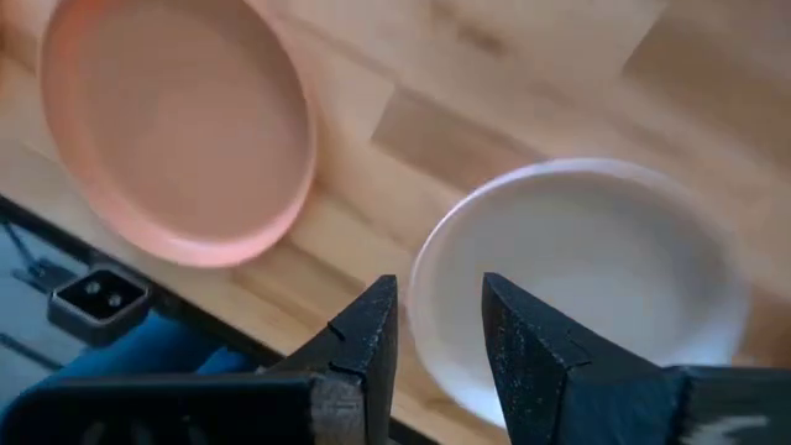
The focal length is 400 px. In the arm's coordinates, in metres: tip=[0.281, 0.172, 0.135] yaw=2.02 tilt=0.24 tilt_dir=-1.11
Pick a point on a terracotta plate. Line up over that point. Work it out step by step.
Terracotta plate: at (173, 124)
Spot straight below the gripper: (478, 172)
Error right in the picture ≈ -0.199 m
Error up in the picture ≈ 0.024 m
Picture right, in the arm's axes = (cos(yaw), sin(yaw)) = (cos(2.02), sin(2.02)) = (-0.434, 0.901)
Picture up, in the arm's axes = (-sin(yaw), cos(yaw)) = (-0.901, -0.434)
Move = error right × picture right + error up × picture up = -0.199 × (-0.434, 0.901) + 0.024 × (-0.901, -0.434) = (0.065, -0.190) m
Goal = tip + move = (0.281, 0.172) + (0.065, -0.190) = (0.346, -0.018) m
Distance to move = √(0.065² + (-0.190)²) = 0.201 m
Already lined up (within 0.02 m)? 0.201 ≥ 0.02, so no
